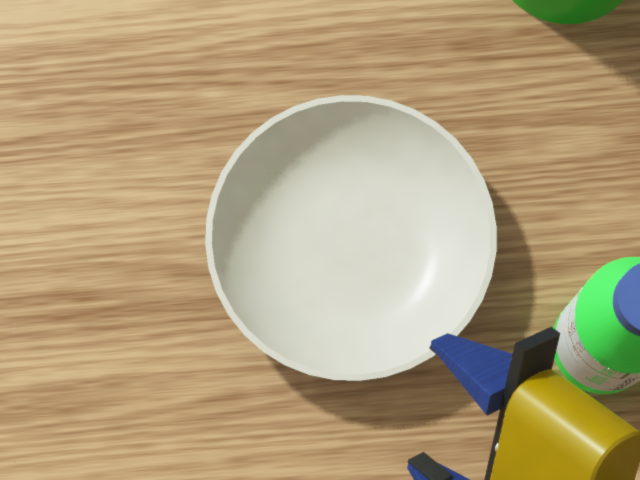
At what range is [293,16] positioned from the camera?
0.87 meters

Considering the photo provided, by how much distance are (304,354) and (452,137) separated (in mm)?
125

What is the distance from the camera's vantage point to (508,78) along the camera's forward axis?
86.3 cm

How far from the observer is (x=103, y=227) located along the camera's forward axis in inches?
33.45

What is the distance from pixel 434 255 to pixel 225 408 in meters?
0.12

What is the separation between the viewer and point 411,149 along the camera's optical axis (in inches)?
33.12

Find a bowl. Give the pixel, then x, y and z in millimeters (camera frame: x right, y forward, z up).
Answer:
(350,237), at (15, 844, 1)

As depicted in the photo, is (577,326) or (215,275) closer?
(577,326)

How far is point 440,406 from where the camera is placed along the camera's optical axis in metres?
0.83

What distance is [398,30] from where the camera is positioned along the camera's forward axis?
2.850 feet

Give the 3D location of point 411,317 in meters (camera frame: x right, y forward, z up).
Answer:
(0.044, 0.832, -0.037)

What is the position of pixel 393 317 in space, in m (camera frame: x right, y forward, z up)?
(0.035, 0.834, -0.037)

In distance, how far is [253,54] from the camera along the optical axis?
867 millimetres

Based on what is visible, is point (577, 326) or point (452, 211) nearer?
point (577, 326)

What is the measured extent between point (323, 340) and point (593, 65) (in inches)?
7.66

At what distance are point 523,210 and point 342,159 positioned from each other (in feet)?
0.30

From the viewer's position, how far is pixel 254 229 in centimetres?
84.0

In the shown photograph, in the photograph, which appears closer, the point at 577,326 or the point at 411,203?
the point at 577,326
